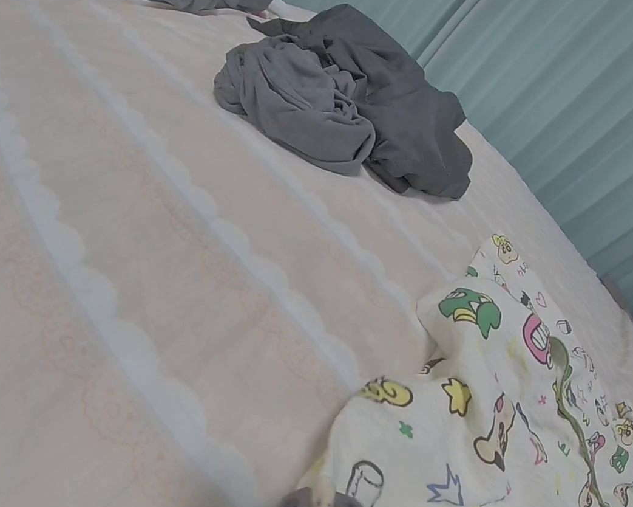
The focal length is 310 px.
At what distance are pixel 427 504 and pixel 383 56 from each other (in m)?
0.47

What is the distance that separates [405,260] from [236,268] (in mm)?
138

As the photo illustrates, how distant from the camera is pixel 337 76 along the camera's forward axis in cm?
31.3

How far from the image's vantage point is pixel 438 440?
110mm

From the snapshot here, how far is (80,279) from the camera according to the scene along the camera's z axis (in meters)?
0.11

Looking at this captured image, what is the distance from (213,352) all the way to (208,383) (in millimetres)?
14

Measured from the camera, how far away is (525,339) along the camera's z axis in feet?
0.62

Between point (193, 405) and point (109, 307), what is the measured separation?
0.05 meters

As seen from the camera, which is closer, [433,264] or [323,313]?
[323,313]

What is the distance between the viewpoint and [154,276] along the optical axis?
5.17 inches

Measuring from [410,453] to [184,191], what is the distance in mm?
174

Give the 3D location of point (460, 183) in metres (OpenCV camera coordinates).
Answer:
(0.176, -0.093, 0.378)

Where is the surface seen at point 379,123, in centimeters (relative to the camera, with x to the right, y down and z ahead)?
(5.8, -12.5, 29.9)

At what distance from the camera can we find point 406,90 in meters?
0.33

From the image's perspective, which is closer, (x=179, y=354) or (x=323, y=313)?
(x=179, y=354)

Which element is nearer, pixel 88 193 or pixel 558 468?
pixel 88 193

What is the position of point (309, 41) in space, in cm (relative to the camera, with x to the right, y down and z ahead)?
(-0.9, -24.8, 34.5)

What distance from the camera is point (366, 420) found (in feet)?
0.34

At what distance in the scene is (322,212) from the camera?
0.23 meters

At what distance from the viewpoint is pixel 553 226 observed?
914 mm

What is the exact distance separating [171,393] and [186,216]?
9.5cm

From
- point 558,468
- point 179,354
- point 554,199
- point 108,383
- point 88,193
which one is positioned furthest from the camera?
point 554,199

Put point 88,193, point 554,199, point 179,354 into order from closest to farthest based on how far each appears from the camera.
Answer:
point 179,354
point 88,193
point 554,199
